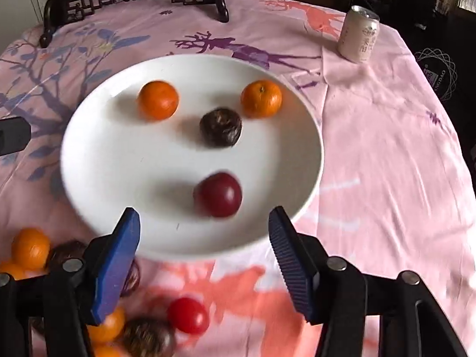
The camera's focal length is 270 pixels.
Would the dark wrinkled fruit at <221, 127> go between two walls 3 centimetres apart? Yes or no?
No.

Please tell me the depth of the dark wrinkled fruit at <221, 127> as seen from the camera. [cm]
25.8

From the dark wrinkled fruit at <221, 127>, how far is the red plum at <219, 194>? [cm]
8.1

